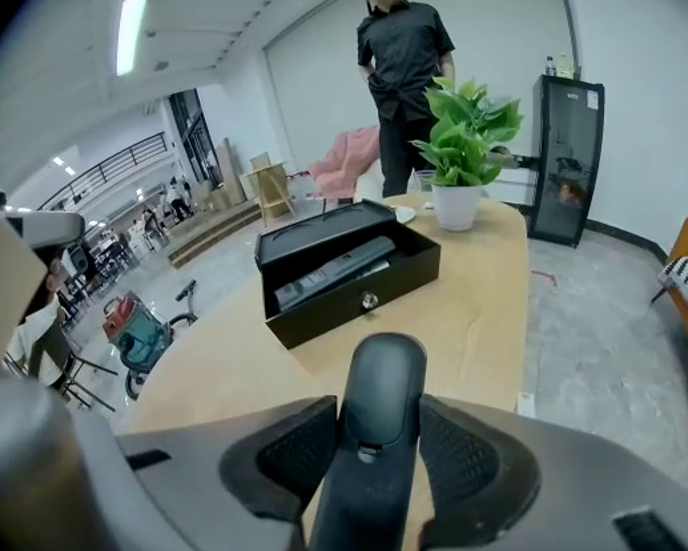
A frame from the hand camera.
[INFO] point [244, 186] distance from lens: 3787 millimetres
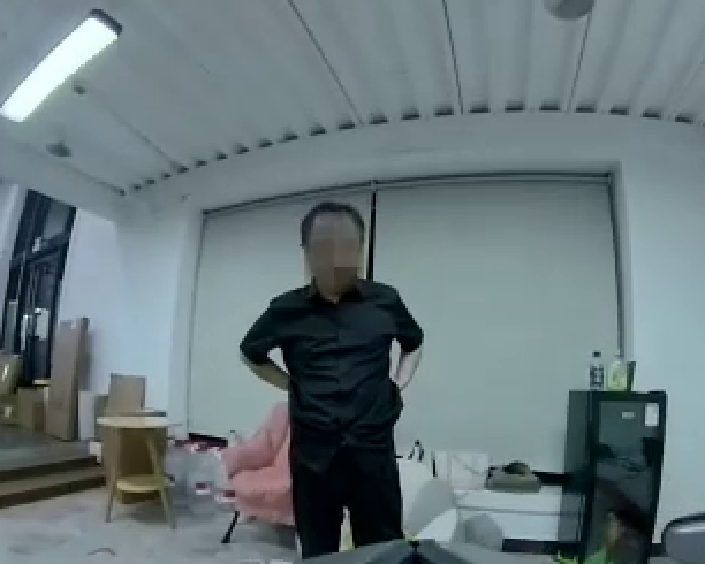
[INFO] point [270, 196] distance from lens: 3223 millimetres
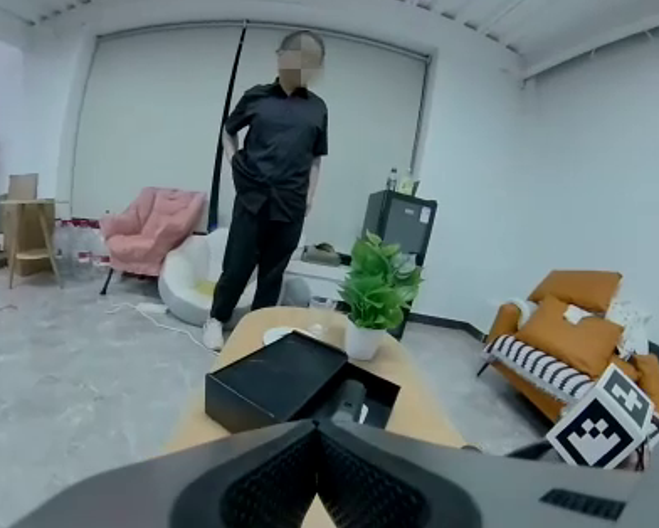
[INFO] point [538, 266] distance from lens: 1909 millimetres
